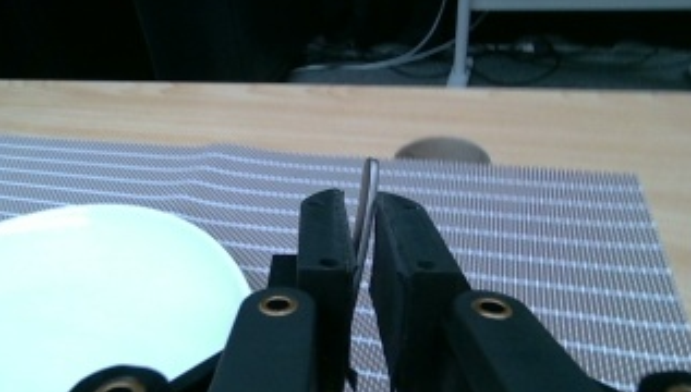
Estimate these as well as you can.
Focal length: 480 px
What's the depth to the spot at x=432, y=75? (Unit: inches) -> 68 inches.
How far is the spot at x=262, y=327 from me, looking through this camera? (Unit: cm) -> 6 centimeters.
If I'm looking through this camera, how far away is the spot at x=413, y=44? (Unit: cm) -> 187 centimeters.
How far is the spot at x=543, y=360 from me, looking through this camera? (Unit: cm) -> 6 centimeters.
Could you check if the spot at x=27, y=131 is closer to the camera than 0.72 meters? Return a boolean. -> True
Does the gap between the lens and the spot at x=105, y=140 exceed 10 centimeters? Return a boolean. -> True
